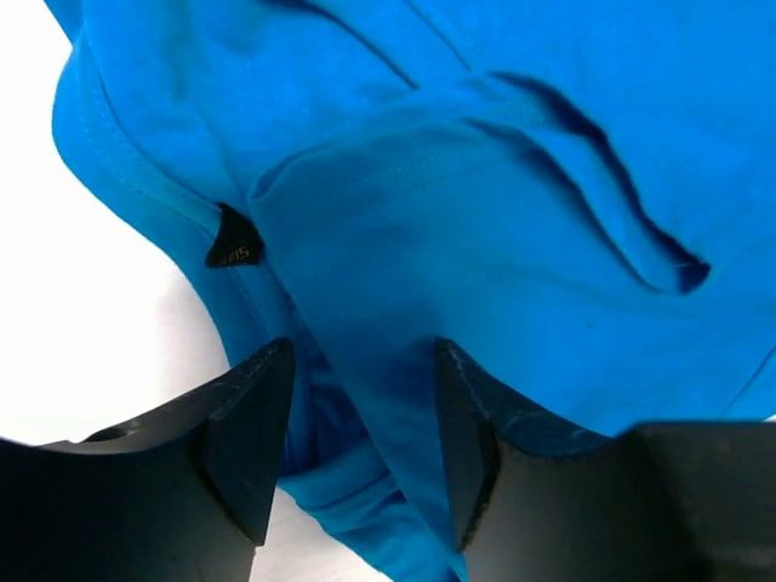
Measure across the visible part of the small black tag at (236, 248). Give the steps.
True span: about 1.4 cm
Opposite edges: (232, 267), (244, 216)
Span in the image = sqrt((244 - 232)^2 + (267 - 216)^2) = 52 px
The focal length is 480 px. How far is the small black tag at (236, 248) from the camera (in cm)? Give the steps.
Distance from the camera = focal length * true span / span in the image = 480 * 1.4 / 52 = 12.9 cm
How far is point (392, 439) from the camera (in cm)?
15.1
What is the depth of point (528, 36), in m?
0.131
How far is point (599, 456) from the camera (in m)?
0.041
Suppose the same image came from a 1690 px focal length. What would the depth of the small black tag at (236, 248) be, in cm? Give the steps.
Distance from the camera = focal length * true span / span in the image = 1690 * 1.4 / 52 = 45.5 cm
